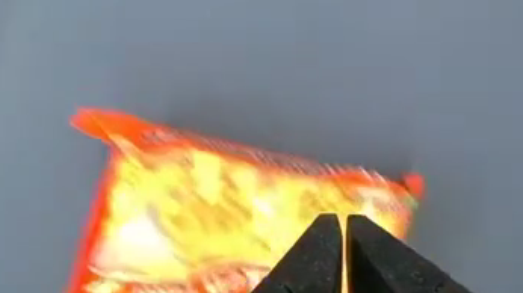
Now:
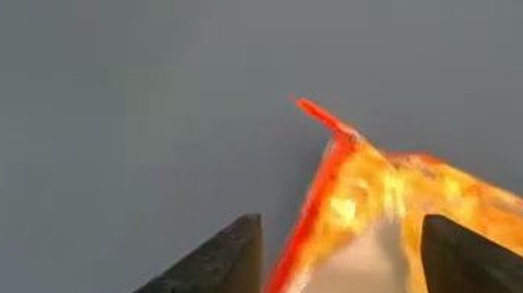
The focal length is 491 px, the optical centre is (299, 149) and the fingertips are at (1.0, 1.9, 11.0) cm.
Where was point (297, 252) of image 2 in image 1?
[98, 230]
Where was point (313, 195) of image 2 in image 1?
[103, 189]
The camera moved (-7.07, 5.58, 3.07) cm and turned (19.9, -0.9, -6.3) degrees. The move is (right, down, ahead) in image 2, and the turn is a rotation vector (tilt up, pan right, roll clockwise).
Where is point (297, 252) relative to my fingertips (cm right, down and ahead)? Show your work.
In image 1: (98, 230)
Lens distortion: small
With the camera's turn undone = (98, 230) rotated by (-19.9, 0.9, 6.3) degrees = (65, 396)
Disparity in x = 65 − 297 = -232 px
Pixels from centre = 65 − 299 = -234 px
Depth = (focal length × move right − pixels from centre × move ahead) ÷ disparity = (491 × (-7.07) − (-234) × 3.07) ÷ (-232) = (-3471.37 − (-718.38)) ÷ (-232) = -2752.99 ÷ (-232) = 11.9 cm
Right of the camera = (x − centre x) × depth ÷ focal length = (297 − 299) × 11.9 ÷ 491 = 0.0 cm
Down from the camera = (y − centre y) × depth ÷ focal length = (252 − 149) × 11.9 ÷ 491 = 2.5 cm
From the fingertips = (right, down, depth) − fingertips = (0.0, 2.5, 11.9) − (1.0, 1.9, 11.0) = (-1.0, 0.6, 0.9) cm
Between the fingers? maybe
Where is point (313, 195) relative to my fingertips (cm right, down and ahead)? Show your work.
In image 1: (103, 189)
Lens distortion: small
With the camera's turn undone = (103, 189) rotated by (-19.9, 0.9, 6.3) degrees = (82, 348)
Disparity in x = 82 − 313 = -231 px
Pixels from centre = 82 − 299 = -217 px
Depth = (focal length × move right − pixels from centre × move ahead) ÷ disparity = (491 × (-7.07) − (-217) × 3.07) ÷ (-231) = (-3471.37 − (-666.19)) ÷ (-231) = -2805.18 ÷ (-231) = 12.1 cm
Right of the camera = (x − centre x) × depth ÷ focal length = (313 − 299) × 12.1 ÷ 491 = 0.3 cm
Down from the camera = (y − centre y) × depth ÷ focal length = (195 − 149) × 12.1 ÷ 491 = 1.1 cm
From the fingertips = (right, down, depth) − fingertips = (0.3, 1.1, 12.1) − (1.0, 1.9, 11.0) = (-0.7, -0.8, 1.1) cm
Between the fingers? maybe
